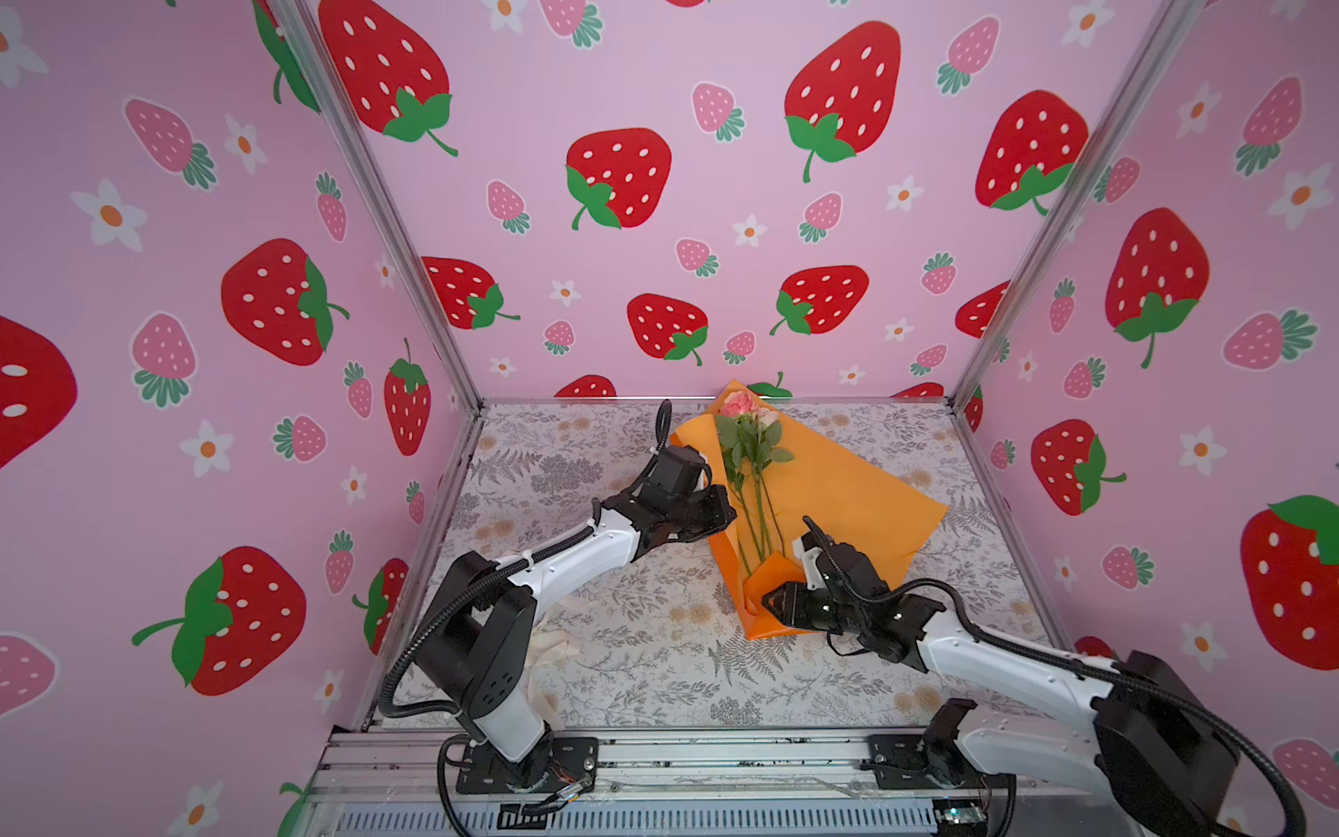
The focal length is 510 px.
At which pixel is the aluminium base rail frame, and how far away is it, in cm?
(367, 783), 74.5 cm
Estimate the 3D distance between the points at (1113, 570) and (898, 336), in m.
0.593
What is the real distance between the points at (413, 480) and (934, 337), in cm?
114.8
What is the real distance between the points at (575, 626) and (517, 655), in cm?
43.0
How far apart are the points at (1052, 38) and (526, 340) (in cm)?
104.0
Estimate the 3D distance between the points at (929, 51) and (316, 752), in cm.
138.5
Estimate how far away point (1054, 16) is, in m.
0.721
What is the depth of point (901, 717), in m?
0.799
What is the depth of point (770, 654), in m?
0.860
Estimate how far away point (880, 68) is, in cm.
76.6
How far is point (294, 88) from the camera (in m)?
0.724
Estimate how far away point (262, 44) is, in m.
0.663
